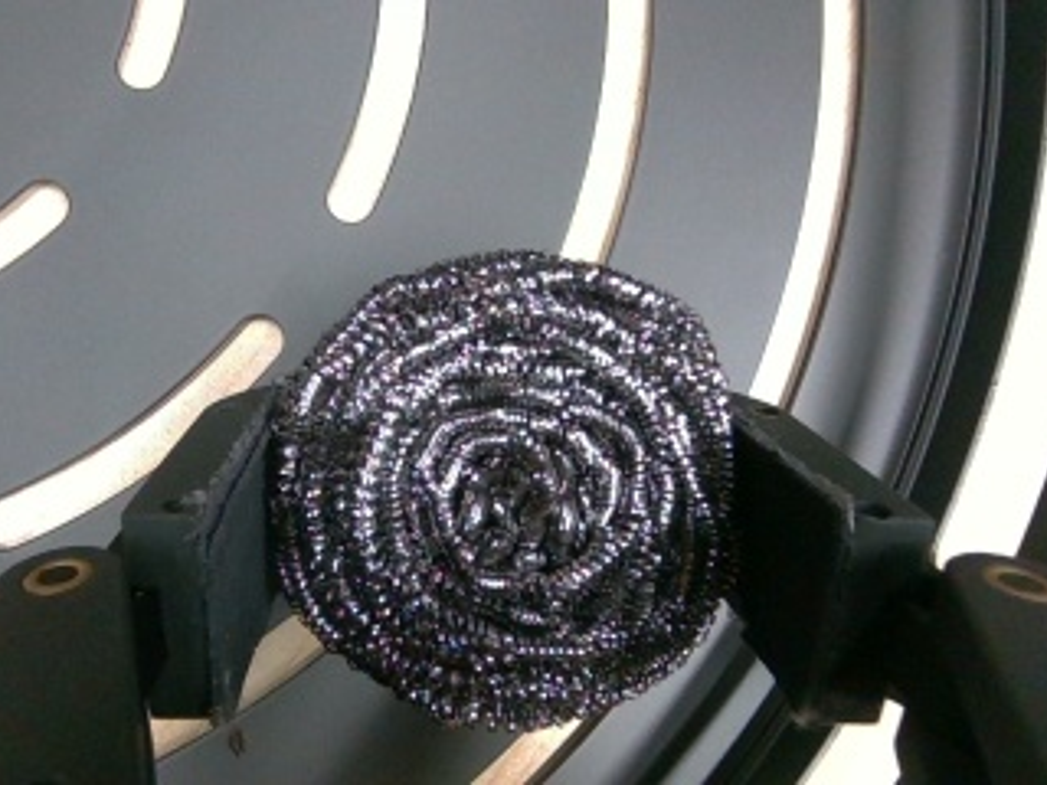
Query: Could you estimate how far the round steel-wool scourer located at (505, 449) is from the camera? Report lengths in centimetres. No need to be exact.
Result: Roughly 8 cm
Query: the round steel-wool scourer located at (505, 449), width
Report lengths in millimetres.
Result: Roughly 54 mm
